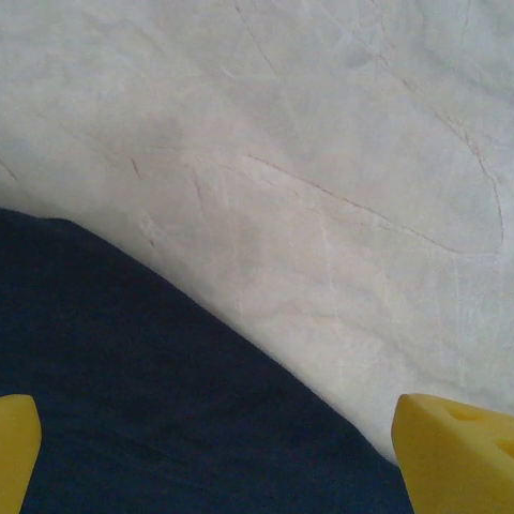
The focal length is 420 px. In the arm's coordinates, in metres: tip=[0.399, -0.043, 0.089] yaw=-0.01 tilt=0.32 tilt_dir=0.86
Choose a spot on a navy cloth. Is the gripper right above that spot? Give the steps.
Navy cloth: at (169, 417)
Going straight down, the gripper lands at: (176, 315)
Gap right in the image: about -0.003 m
Gap up in the image: about -0.042 m
Image right, in the arm's axes = (cos(yaw), sin(yaw)) = (cos(-0.01), sin(-0.01)) = (1.000, -0.010)
Image up, in the arm's axes = (-sin(yaw), cos(yaw)) = (0.010, 1.000)
Move = gap right * image right + gap up * image up = -0.003 * (1.000, -0.010) + (-0.042) * (0.010, 1.000) = (-0.003, -0.042) m
New position = tip + move = (0.399, -0.043) + (-0.003, -0.042) = (0.396, -0.085) m
Length of the move = sqrt((-0.003)^2 + (-0.042)^2) = 0.042 m
Lined up (within 0.02 m)? 0.042 >= 0.02, so no
